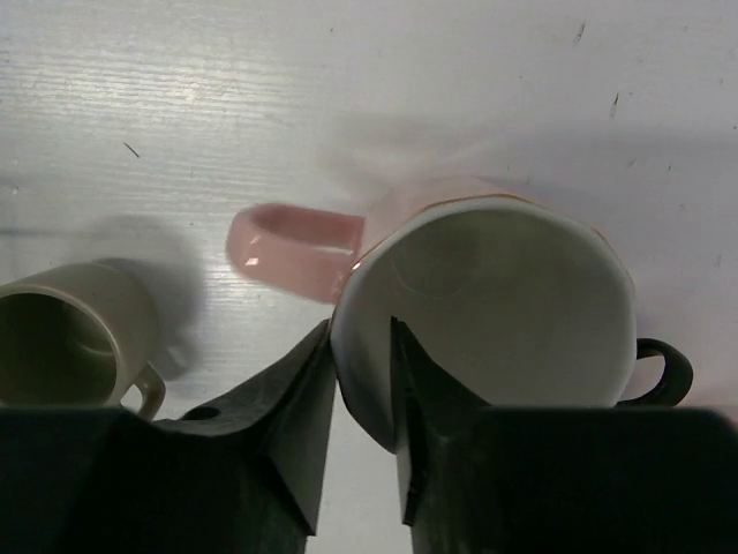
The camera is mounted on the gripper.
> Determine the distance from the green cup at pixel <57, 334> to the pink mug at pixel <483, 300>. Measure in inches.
I get 7.9 in.
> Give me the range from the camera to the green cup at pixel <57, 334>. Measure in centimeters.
Around 21.4 cm.
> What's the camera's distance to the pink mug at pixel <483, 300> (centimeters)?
Its depth is about 19.6 cm.
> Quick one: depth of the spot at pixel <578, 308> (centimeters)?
14.1 cm or so.
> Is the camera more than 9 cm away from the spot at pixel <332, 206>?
yep
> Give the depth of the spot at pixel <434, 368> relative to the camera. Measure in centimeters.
Depth: 10.0 cm.
